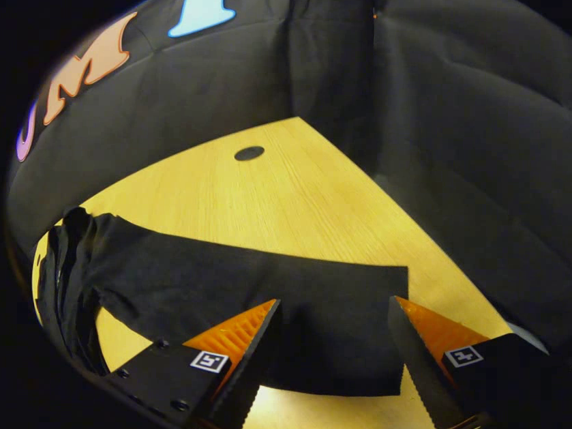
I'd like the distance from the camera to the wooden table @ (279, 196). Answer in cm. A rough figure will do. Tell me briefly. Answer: I'd estimate 27 centimeters.
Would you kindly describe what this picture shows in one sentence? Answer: A gripper with two orange-and-black fingers is over a piece of black fabric on a light wooden table, with more dark material and some colourful letters behind it.
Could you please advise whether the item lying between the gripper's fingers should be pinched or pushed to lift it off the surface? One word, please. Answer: Pinched
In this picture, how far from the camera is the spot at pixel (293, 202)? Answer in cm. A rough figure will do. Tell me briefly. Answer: 26 centimeters from the camera.
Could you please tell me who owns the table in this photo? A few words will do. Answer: I can't tell from the photo.
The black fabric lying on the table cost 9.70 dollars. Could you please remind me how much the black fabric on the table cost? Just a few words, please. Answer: 9.70 dollars
